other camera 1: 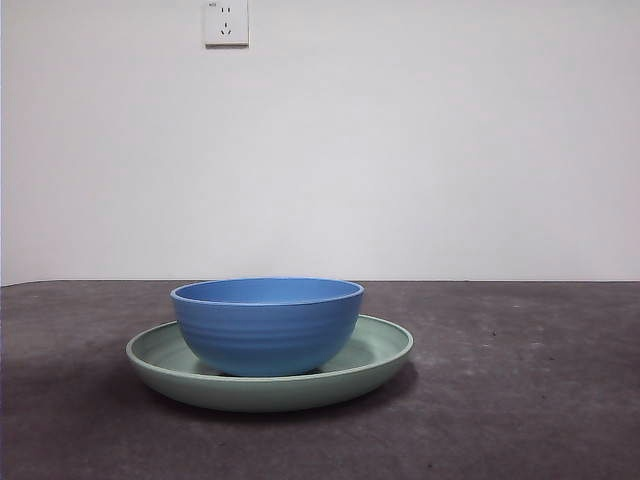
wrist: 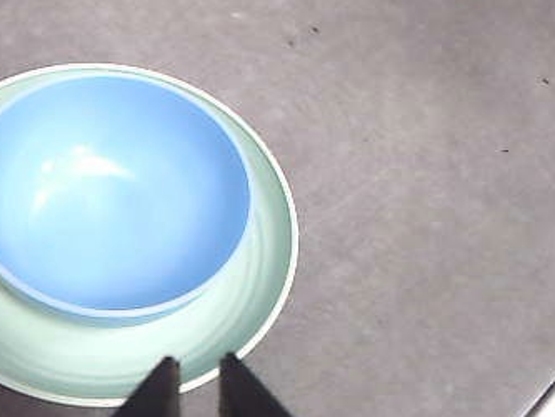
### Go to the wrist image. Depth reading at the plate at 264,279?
15 inches.

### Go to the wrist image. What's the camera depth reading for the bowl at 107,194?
16 inches.

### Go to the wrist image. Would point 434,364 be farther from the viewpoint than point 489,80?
Nope.

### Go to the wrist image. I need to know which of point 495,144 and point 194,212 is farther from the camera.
Point 495,144.

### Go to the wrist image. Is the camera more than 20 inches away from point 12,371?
Nope.

